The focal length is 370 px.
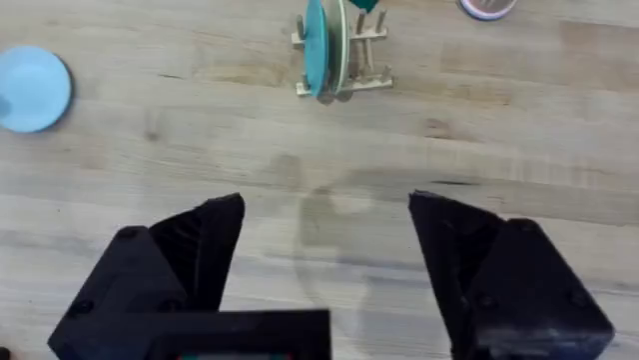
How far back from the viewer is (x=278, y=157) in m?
0.49

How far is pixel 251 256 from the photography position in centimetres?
48.2

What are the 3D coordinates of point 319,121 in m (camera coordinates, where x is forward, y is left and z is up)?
(0.491, 0.005, 0.072)

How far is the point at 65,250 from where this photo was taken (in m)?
0.48

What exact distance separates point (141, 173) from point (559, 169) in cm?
55.9

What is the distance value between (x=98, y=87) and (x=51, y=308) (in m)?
0.30

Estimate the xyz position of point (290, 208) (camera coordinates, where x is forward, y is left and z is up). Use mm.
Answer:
(485, 45, -45)

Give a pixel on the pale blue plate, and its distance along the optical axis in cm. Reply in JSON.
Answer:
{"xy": [32, 88], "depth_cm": 48.5}

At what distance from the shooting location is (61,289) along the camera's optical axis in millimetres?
477

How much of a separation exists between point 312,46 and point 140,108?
24.7cm

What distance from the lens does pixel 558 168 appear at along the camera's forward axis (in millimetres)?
490

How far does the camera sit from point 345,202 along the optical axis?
0.49m

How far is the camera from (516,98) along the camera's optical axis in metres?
0.49

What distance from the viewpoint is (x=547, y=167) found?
1.608 ft

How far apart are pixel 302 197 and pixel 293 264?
89 mm

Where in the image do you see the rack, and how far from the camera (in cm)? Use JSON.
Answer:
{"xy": [341, 58], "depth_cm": 38.5}
